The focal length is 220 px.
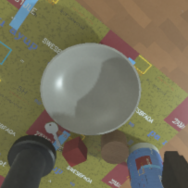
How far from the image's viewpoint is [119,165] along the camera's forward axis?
457 millimetres

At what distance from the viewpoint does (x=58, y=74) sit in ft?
1.182

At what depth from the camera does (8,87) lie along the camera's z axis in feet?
1.273

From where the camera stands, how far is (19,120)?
41.6 cm

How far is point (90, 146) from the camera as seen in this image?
1.439ft
